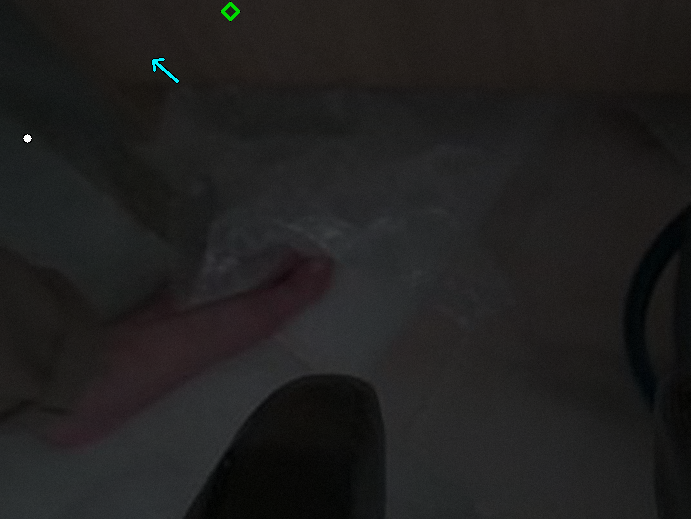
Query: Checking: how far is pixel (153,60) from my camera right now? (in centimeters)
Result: 78.4
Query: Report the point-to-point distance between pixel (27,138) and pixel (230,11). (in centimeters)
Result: 25.4
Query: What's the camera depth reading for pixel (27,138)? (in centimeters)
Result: 86.6
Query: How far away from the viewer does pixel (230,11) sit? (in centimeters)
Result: 69.6
